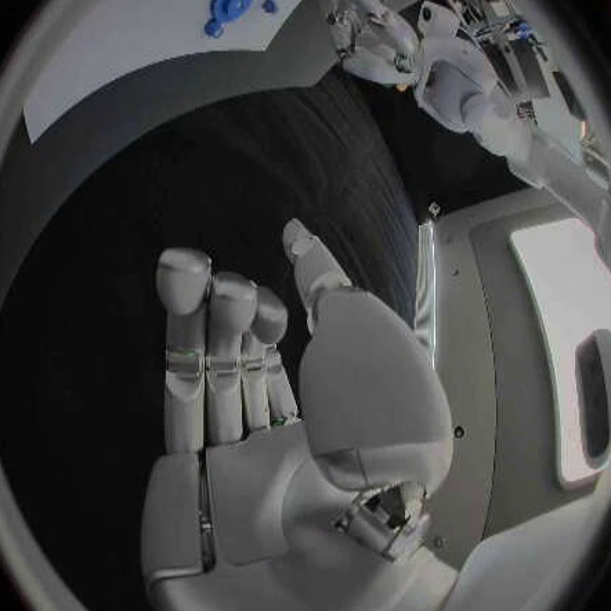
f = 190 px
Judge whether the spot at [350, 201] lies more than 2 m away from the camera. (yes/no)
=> No.
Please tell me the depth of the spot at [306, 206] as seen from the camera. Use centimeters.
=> ~84.3 cm.
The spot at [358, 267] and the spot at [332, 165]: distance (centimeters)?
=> ~55.1 cm.
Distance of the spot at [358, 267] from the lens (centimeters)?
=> ~108.1 cm.
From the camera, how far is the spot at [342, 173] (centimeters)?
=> ~112.4 cm.
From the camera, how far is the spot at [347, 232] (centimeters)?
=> ~105.2 cm.
